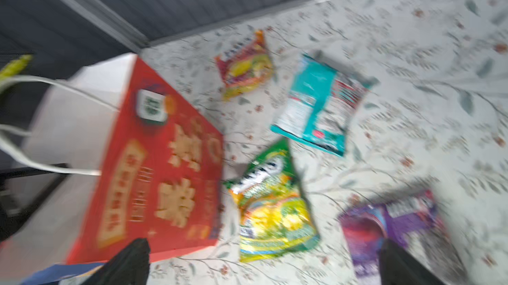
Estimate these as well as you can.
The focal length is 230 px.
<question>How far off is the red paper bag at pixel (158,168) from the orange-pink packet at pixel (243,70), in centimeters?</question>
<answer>27.1 cm</answer>
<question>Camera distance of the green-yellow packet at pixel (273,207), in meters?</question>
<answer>0.373 m</answer>
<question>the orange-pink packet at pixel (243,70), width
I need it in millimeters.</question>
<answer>119 mm</answer>
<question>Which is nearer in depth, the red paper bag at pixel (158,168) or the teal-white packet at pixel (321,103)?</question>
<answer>the red paper bag</answer>
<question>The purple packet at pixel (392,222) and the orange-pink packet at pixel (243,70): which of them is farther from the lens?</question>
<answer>the orange-pink packet</answer>
